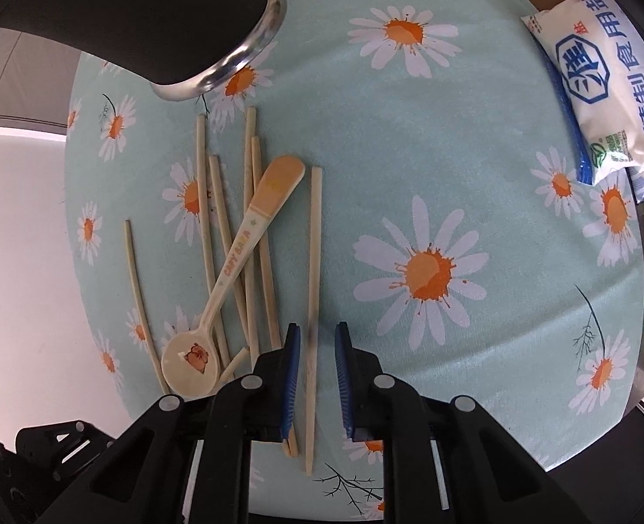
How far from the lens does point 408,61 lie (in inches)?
4.13

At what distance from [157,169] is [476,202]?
192 millimetres

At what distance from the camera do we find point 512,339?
0.352ft

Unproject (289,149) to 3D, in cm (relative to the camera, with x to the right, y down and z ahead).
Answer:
(-1.6, -5.7, 12.6)

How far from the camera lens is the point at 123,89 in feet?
0.513

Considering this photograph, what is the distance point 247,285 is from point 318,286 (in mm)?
37

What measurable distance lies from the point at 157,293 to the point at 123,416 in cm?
19.7

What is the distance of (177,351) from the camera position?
15.2 centimetres

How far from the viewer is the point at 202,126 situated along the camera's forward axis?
13.6 centimetres

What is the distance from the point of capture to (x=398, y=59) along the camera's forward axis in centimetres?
10.6

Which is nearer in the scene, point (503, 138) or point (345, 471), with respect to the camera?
point (503, 138)

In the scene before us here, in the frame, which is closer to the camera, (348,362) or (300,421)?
(348,362)

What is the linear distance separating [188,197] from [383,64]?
0.135m

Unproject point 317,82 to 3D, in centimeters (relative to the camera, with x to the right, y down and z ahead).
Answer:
(-0.2, -9.5, 11.8)

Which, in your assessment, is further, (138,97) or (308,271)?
(138,97)

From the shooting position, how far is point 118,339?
0.181 metres

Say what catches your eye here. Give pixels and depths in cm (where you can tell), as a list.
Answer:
- white salt bag (608,86)
- daisy tablecloth (425,173): 11.2 cm

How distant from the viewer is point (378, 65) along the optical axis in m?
0.109
